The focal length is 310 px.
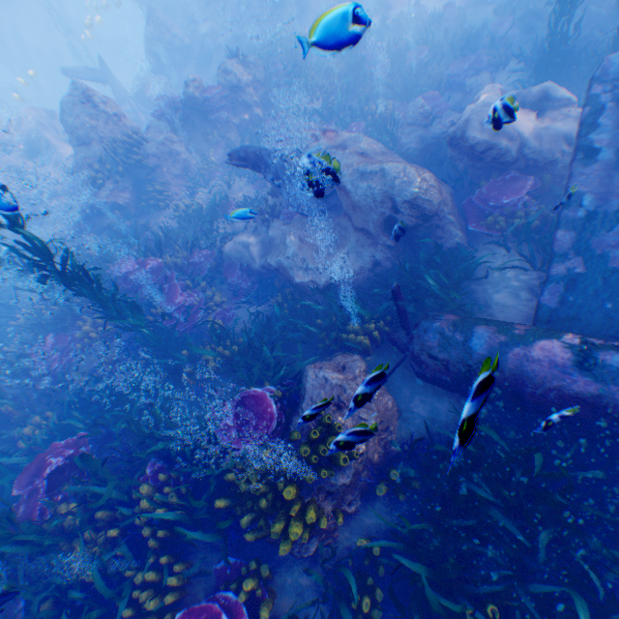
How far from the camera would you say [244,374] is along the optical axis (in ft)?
23.4

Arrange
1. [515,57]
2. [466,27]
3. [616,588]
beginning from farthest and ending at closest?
[466,27] > [515,57] > [616,588]

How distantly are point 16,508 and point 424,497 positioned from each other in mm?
6947

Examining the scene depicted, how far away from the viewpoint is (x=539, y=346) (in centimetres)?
461

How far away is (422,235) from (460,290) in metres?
2.05

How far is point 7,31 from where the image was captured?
36.6 metres

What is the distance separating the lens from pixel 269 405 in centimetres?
534

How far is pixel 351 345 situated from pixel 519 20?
58.4ft

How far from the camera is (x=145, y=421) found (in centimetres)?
675

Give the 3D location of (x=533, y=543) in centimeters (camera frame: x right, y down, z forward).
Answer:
(299, 312, 414)

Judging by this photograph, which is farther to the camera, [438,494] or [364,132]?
[364,132]

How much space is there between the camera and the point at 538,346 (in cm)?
462

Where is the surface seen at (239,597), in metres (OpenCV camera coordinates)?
(-0.94, 3.86, 4.15)

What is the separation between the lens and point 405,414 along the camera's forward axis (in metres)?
5.78

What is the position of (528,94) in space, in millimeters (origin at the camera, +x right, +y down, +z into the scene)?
(5696, -5595, 8047)

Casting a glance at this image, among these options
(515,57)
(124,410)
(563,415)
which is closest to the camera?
(563,415)

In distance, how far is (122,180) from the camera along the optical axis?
1195 cm

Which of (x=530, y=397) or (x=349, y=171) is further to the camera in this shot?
(x=349, y=171)

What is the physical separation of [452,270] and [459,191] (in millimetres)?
3514

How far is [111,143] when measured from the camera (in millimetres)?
12125

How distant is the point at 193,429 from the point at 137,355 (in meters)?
4.49

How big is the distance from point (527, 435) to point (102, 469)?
732 cm

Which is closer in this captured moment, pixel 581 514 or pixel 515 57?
pixel 581 514
